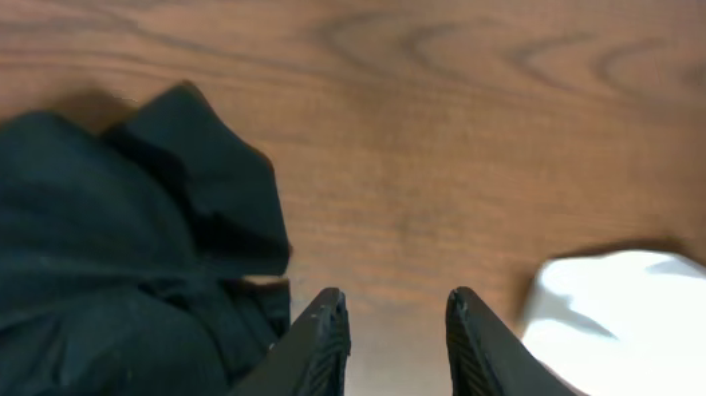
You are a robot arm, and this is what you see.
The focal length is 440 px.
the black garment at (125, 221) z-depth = 31.8 cm.
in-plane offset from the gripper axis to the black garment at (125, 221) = Left: 20.1 cm / down: 11.1 cm.
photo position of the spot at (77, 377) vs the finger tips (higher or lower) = Lower.
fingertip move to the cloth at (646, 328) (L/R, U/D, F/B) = Right: 22.3 cm / down: 23.7 cm / forward: 20.9 cm.
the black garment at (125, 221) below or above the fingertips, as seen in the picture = Above.
